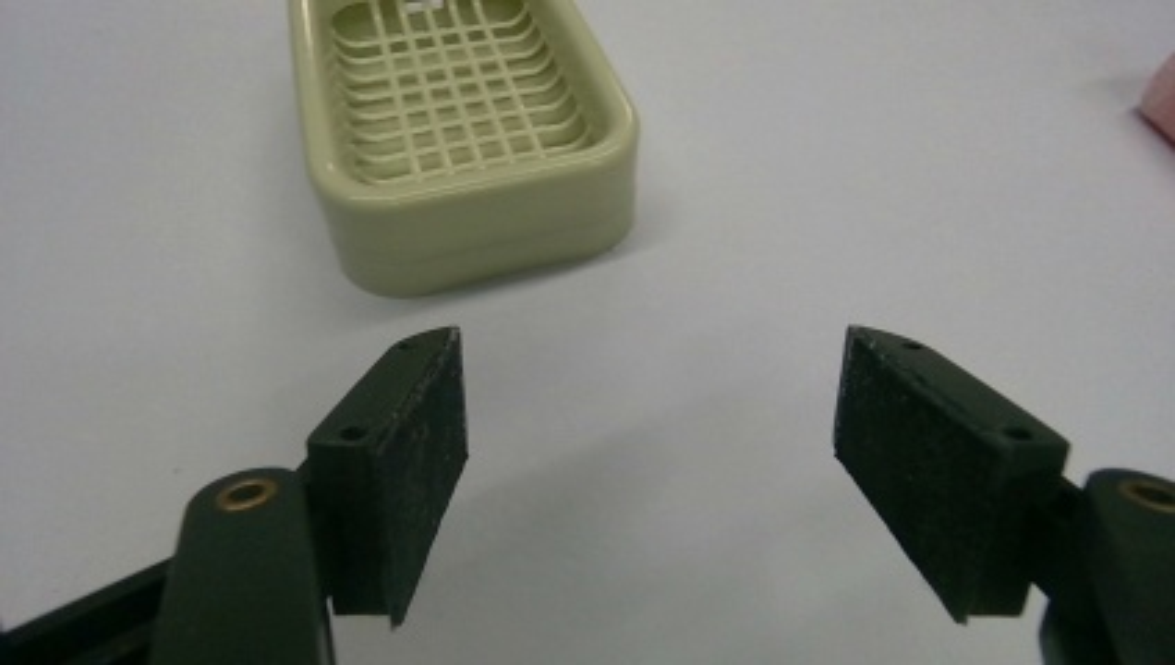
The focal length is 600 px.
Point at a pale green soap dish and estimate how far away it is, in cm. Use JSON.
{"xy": [472, 117], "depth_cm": 17.8}
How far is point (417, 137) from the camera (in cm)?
17.5
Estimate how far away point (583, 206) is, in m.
0.156
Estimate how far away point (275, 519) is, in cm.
6.1
